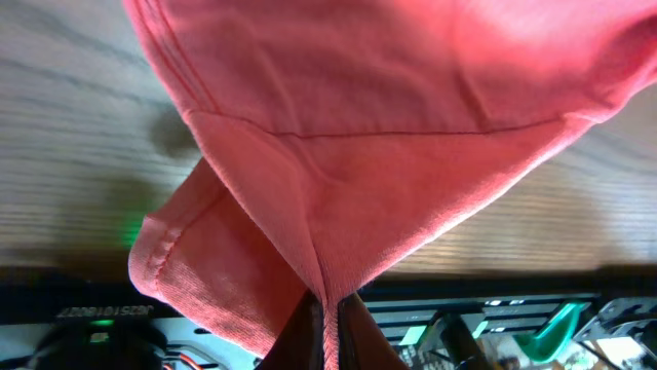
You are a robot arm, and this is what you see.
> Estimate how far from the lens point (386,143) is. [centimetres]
Around 17.5 centimetres.
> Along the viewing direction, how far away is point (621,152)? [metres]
Around 0.234 metres.
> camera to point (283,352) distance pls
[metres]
Around 0.060 metres.
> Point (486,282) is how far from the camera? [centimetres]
Around 28.4 centimetres.
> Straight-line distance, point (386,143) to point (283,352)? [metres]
Around 0.131 metres.
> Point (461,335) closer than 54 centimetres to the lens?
Yes.
